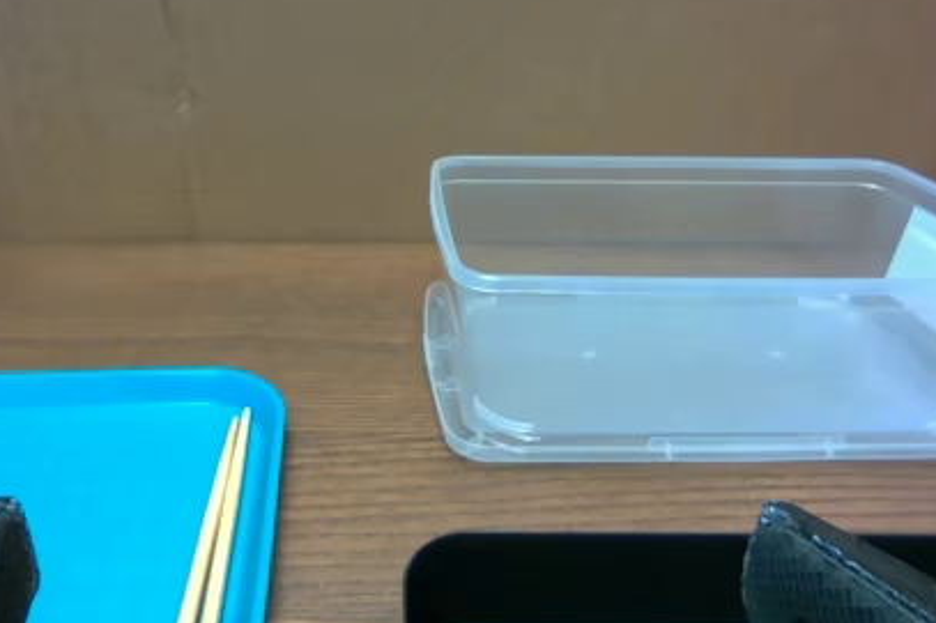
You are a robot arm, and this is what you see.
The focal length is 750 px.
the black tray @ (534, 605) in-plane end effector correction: right 2.2 inches, down 6.6 inches
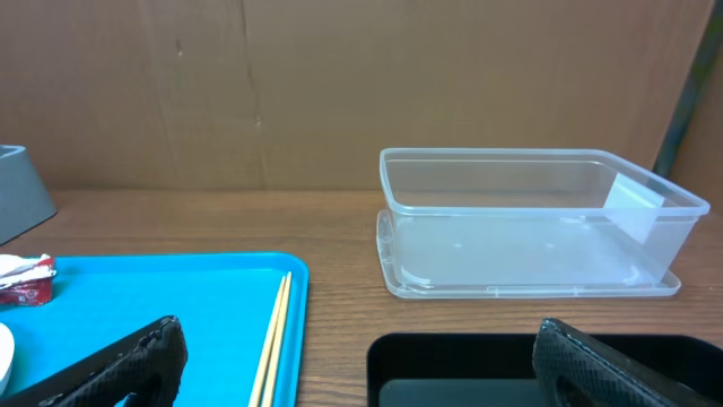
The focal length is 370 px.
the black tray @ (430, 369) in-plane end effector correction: right 2.2 inches, down 6.6 inches
